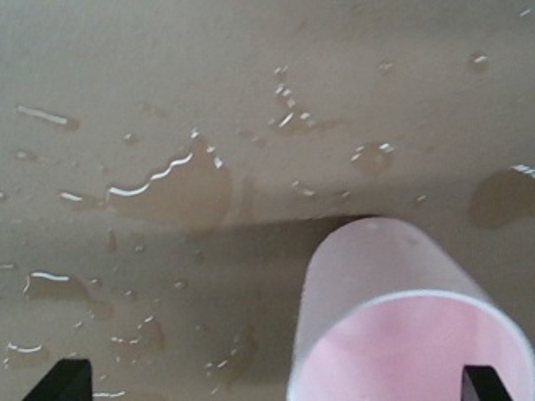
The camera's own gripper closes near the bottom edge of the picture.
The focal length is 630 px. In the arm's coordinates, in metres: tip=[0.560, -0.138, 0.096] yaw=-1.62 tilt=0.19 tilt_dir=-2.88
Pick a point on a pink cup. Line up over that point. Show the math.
Pink cup: at (393, 317)
Spot straight below the gripper: (277, 246)
Error right in the image ≈ 0.049 m
Error up in the image ≈ -0.033 m
Image right, in the arm's axes = (cos(yaw), sin(yaw)) = (cos(-1.62), sin(-1.62)) = (-0.049, -0.999)
Image up, in the arm's axes = (-sin(yaw), cos(yaw)) = (0.999, -0.049)
Move = error right * image right + error up * image up = 0.049 * (-0.049, -0.999) + (-0.033) * (0.999, -0.049) = (-0.035, -0.047) m
New position = tip + move = (0.560, -0.138) + (-0.035, -0.047) = (0.525, -0.185) m
Distance to move = sqrt((-0.035)^2 + (-0.047)^2) = 0.059 m
Lined up to begin with (within 0.02 m)? 0.059 >= 0.02, so no
